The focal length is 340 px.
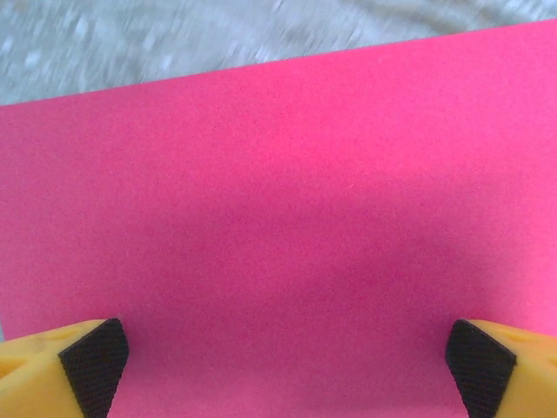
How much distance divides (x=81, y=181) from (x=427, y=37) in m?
0.100

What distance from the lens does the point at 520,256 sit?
0.301 ft

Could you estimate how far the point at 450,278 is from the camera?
93mm

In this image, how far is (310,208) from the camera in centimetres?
9.2

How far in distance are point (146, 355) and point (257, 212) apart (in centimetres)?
5.3

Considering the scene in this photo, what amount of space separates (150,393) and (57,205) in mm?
61

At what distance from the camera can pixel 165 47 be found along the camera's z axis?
0.089 metres

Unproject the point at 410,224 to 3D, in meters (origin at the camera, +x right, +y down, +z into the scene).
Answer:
(0.034, 0.004, 0.092)

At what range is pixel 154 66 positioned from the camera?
90 mm

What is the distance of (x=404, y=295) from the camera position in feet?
0.308

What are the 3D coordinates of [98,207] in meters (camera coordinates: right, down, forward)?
(-0.051, -0.001, 0.093)

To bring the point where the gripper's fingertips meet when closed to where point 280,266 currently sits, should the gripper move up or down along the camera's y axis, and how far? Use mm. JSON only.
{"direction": "up", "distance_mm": 19}

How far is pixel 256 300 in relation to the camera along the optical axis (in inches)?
3.76

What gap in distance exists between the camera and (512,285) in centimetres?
9.3

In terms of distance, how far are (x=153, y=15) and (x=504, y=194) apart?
0.342ft

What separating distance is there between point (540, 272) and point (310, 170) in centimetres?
6.9

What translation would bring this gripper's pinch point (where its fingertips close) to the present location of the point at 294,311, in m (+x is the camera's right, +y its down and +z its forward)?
(0.002, -0.007, 0.003)

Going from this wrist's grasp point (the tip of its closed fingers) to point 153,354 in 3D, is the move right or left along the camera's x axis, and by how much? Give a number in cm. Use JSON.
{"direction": "left", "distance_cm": 3.9}

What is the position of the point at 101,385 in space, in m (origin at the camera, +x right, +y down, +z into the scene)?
(-0.044, 0.042, 0.082)

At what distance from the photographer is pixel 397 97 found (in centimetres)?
8.8

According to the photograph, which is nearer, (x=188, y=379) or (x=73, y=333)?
(x=73, y=333)

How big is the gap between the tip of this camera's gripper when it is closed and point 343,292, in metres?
0.020

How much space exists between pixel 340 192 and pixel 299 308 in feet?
0.112
